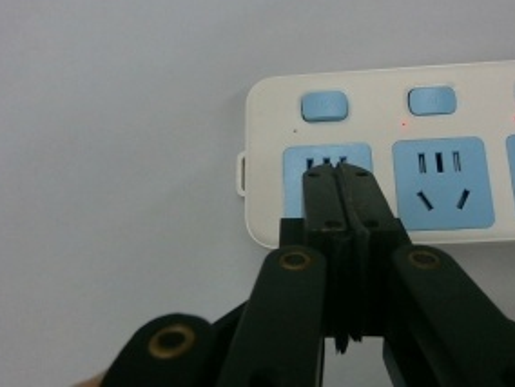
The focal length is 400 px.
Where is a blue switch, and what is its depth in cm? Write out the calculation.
Location: (323, 108)
Edges: (301, 107), (347, 107)
Apparent size = 347 - 301 = 46 px
Actual size ≈ 1.8 cm
Distance = focal length * actual size / apparent size = 400 * 1.8 / 46 = 15.7 cm
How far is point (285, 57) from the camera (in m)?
0.200
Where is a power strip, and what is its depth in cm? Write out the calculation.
Location: (463, 146)
Edges: (460, 66), (464, 242)
Apparent size = sqrt((464 - 460)^2 + (242 - 66)^2) = 176 px
Actual size ≈ 7.0 cm
Distance = focal length * actual size / apparent size = 400 * 7.0 / 176 = 15.9 cm
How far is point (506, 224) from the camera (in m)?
0.141
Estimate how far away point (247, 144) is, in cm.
15.9
